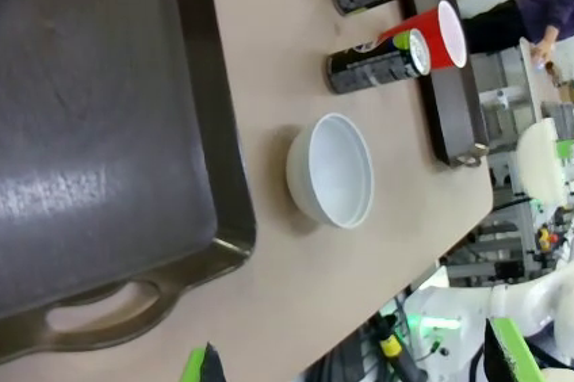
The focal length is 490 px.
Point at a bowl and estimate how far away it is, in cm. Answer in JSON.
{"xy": [329, 172], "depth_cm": 51.7}
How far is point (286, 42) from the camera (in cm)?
51.4
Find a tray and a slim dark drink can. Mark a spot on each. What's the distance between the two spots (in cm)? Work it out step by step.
Tray: pixel (68, 172), depth: about 27.9 cm
Slim dark drink can: pixel (395, 57), depth: about 51.6 cm
Offset across the image: about 26.0 cm
Depth offset = 51.6 - 27.9 = 23.7 cm
Distance = sqrt(offset across the image^2 + depth offset^2) = sqrt(26.0^2 + 23.7^2) = 35.2 cm
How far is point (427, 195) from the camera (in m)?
0.78
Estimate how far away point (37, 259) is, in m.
0.25
